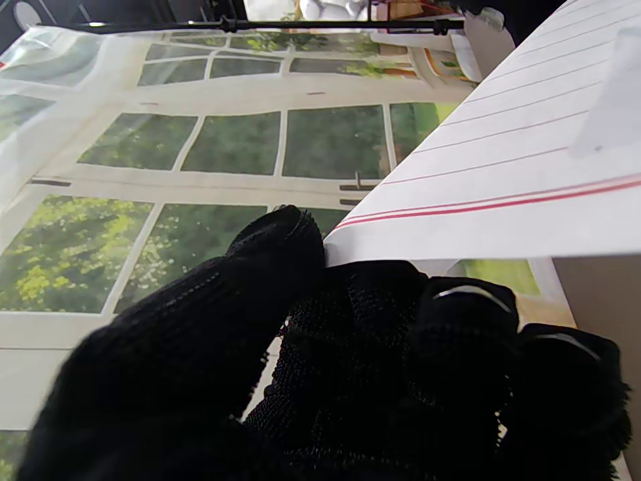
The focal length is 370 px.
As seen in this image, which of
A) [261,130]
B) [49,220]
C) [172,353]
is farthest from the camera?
[261,130]

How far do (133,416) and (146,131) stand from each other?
704 mm

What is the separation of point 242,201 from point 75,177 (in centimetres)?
25.3

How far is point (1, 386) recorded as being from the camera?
37.7 cm

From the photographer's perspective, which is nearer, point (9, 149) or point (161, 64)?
point (9, 149)

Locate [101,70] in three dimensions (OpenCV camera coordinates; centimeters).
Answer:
(-45.9, -35.6, 81.0)

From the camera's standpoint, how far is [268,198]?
0.576 m

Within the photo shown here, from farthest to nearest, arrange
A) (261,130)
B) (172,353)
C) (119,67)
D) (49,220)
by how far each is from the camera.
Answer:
1. (119,67)
2. (261,130)
3. (49,220)
4. (172,353)

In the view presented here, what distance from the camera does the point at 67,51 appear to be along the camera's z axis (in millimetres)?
859

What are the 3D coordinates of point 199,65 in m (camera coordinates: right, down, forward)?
(-0.261, -0.378, 0.826)

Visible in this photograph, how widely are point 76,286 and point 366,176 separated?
43.3cm

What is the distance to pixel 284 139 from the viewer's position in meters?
0.666

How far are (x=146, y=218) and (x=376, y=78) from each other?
0.536m

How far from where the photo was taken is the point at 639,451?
34.1 centimetres

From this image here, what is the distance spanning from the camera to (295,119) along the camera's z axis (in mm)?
701

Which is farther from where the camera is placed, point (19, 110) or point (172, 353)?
point (19, 110)

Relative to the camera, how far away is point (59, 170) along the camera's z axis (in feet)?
1.931

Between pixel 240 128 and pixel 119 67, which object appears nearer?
pixel 240 128

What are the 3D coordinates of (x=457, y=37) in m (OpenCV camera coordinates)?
(0.343, -0.508, 0.911)

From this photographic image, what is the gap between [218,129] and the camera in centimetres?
68.2

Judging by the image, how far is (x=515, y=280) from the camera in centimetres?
49.2

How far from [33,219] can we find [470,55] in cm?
89.6

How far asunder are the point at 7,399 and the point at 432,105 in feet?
2.488
